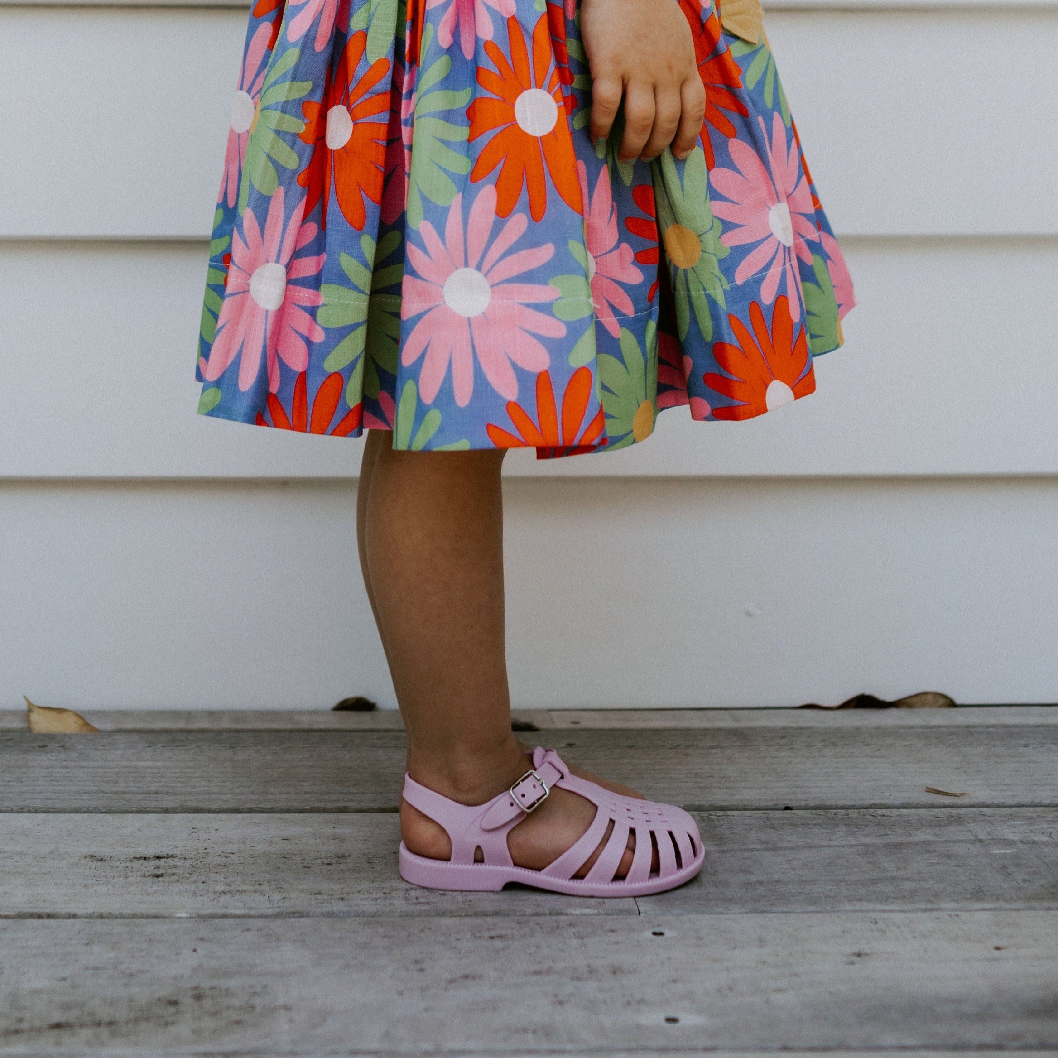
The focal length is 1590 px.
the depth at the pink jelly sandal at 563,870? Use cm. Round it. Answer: 89cm or so.
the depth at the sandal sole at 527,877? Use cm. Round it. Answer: 89cm or so.
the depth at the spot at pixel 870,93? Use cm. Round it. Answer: 115cm or so.
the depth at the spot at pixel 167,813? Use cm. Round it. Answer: 100cm or so.
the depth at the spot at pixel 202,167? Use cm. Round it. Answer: 113cm or so.
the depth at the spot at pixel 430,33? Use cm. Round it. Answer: 78cm or so.
